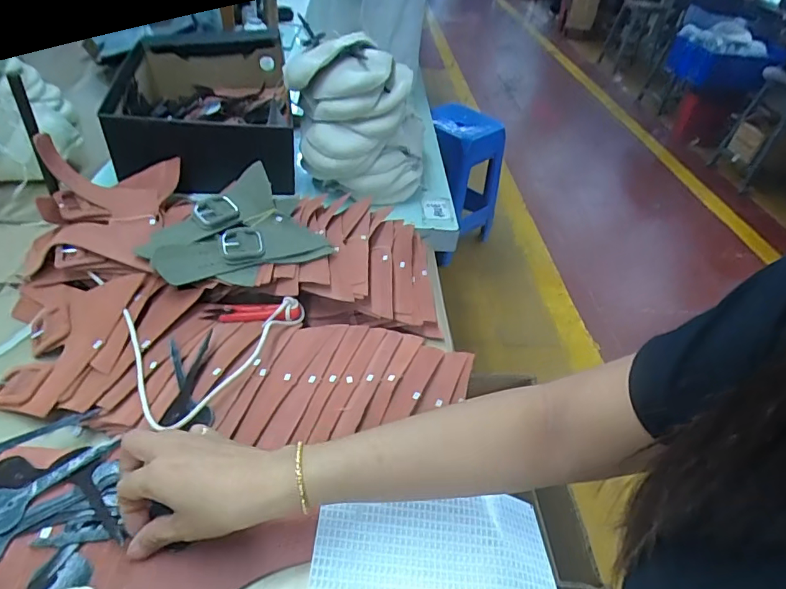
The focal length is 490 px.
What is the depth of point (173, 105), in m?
0.700
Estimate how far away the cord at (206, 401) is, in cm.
48.8
